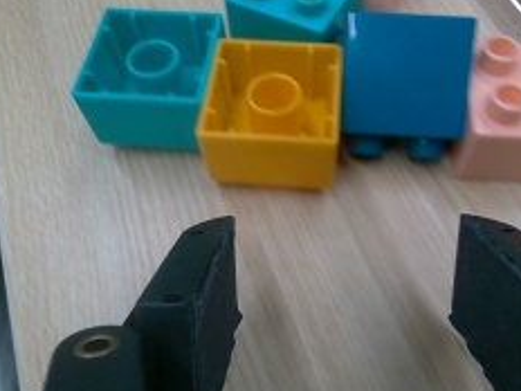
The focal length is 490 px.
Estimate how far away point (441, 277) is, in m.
0.118
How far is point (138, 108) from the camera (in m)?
0.118
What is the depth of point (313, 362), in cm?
10.8
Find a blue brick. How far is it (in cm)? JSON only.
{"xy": [144, 70], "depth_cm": 12.7}
